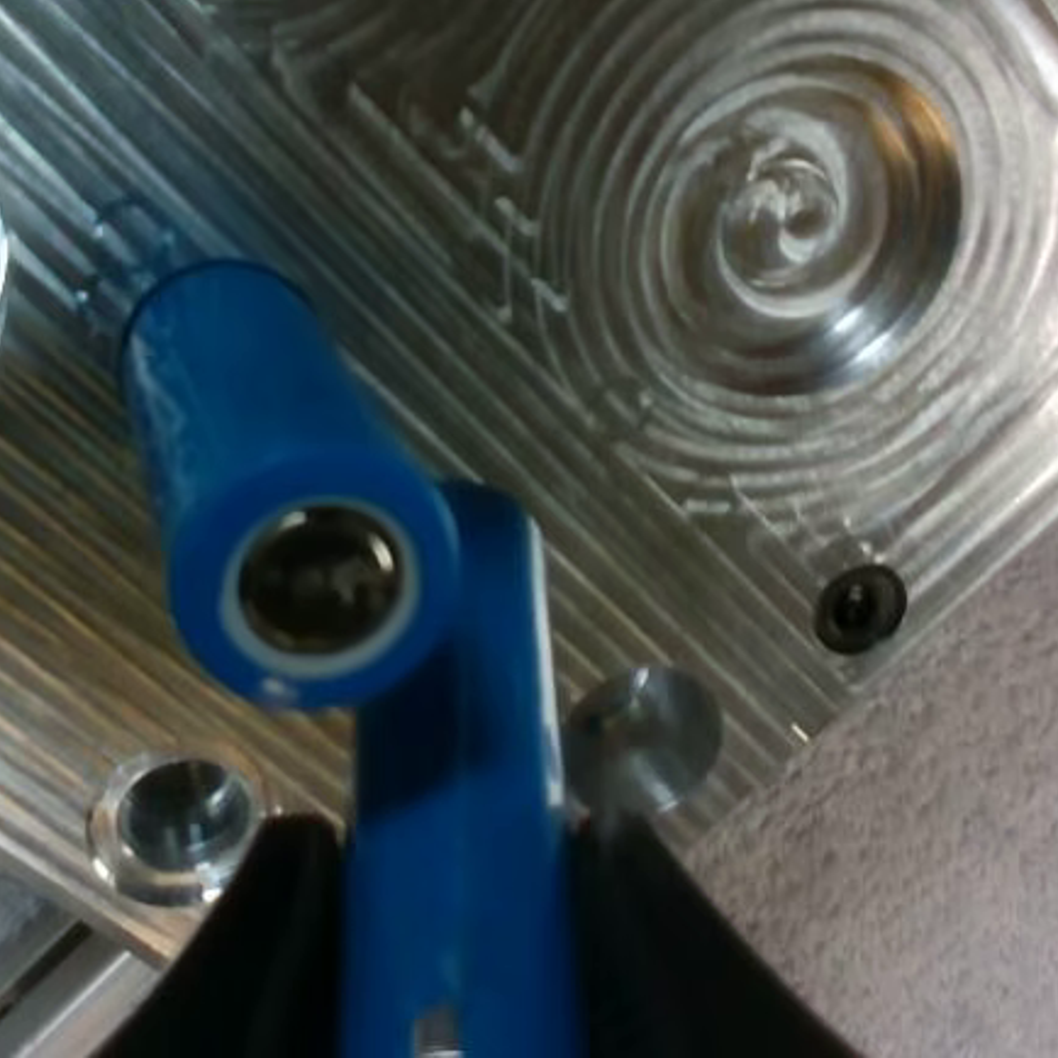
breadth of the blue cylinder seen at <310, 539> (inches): 0.7
